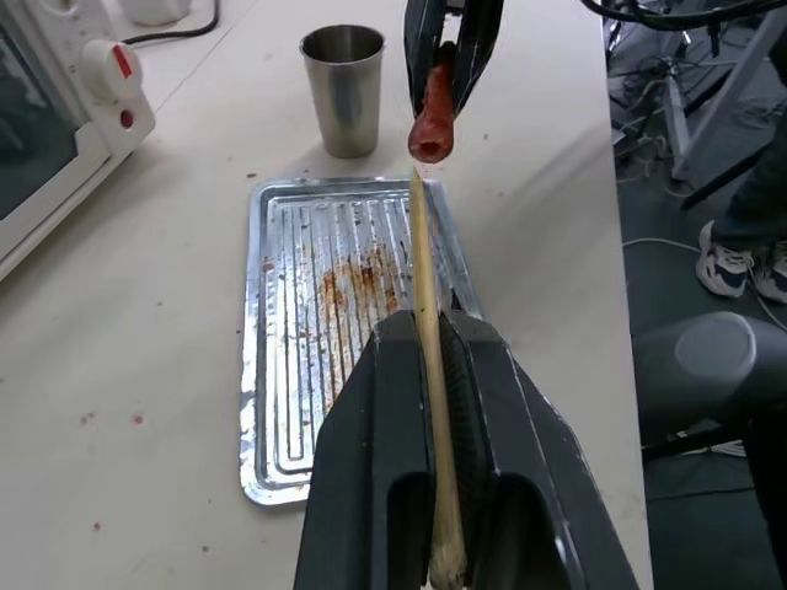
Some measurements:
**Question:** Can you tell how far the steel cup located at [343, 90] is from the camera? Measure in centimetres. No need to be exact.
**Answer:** That's 34 centimetres.

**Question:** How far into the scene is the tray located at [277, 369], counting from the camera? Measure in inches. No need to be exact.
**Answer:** 10 inches from the camera.

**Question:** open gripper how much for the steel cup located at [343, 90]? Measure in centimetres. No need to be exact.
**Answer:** I'd estimate 5 centimetres.

